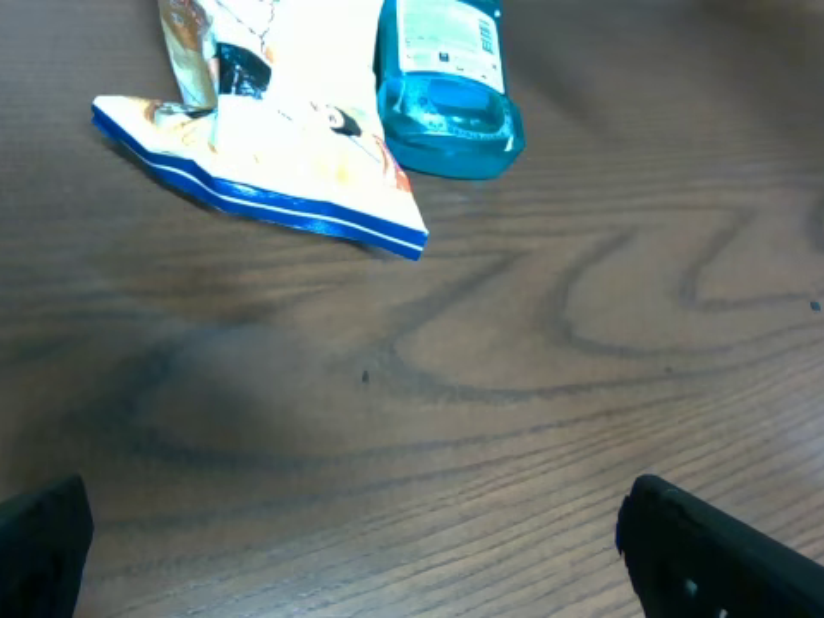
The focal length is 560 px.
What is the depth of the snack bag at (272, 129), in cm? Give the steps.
Actual size ≈ 11.7 cm
Opposite edges: (102, 129), (381, 129)
Size in the image = 381 − 102 = 279 px
Distance from the camera = focal length × actual size ÷ size in the image = 560 × 11.7 ÷ 279 = 23.5 cm
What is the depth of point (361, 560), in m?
0.21
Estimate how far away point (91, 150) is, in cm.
24.0
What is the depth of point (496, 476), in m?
0.24
